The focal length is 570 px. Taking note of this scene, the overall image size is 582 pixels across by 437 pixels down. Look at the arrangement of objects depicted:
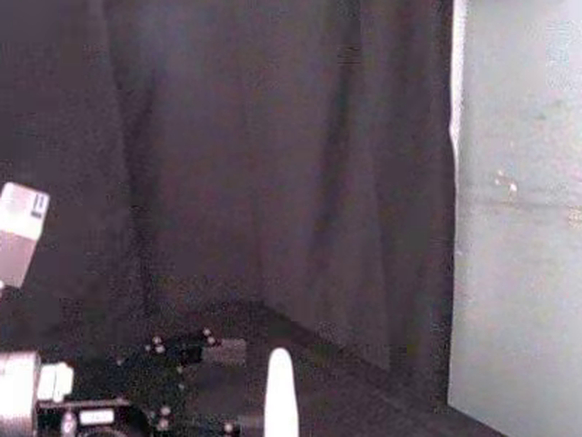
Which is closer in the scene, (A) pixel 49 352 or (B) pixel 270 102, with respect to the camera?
(A) pixel 49 352

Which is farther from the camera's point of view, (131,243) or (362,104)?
(362,104)

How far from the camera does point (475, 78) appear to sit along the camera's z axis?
2.837 feet

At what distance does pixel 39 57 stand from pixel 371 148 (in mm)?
482

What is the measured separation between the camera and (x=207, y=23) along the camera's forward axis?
0.788 meters

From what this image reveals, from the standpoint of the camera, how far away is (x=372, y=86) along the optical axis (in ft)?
2.846

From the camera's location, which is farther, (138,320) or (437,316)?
(437,316)

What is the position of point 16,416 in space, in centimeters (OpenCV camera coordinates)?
(-17.4, 12.5, 34.1)

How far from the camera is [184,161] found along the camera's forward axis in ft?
2.691

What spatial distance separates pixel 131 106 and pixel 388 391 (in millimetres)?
494

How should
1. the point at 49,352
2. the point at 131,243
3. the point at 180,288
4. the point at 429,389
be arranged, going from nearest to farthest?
1. the point at 49,352
2. the point at 131,243
3. the point at 180,288
4. the point at 429,389

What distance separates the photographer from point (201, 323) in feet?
2.663

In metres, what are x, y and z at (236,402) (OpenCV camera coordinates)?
(-0.057, 0.194, 0.585)

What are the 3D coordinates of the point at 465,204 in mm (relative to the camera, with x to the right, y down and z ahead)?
(266, -20, 904)

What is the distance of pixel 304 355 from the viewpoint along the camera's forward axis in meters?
0.705

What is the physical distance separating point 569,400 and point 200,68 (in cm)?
68.1

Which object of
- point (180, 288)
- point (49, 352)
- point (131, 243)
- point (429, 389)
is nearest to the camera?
point (49, 352)

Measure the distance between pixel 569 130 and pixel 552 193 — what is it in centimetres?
8.2

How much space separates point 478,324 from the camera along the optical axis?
0.904 metres

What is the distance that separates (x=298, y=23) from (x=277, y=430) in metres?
0.757

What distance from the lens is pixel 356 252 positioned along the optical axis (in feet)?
3.008

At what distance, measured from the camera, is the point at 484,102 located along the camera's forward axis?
856 mm

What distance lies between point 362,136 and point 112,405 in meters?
0.617
